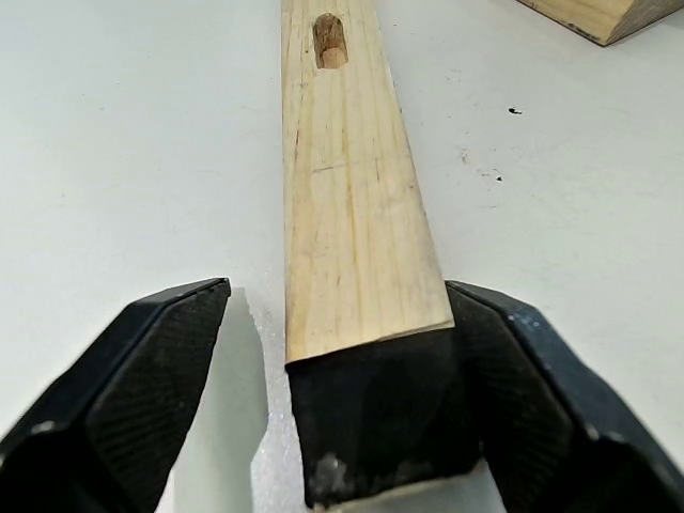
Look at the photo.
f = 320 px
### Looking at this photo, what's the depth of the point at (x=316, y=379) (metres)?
0.072 m

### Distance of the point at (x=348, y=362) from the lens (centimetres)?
7.3 cm

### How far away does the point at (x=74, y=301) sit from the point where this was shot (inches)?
4.4 in

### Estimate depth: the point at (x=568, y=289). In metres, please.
0.105 m

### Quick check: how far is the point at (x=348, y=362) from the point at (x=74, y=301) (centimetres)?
10.3 cm

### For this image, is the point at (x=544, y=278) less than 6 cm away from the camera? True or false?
False

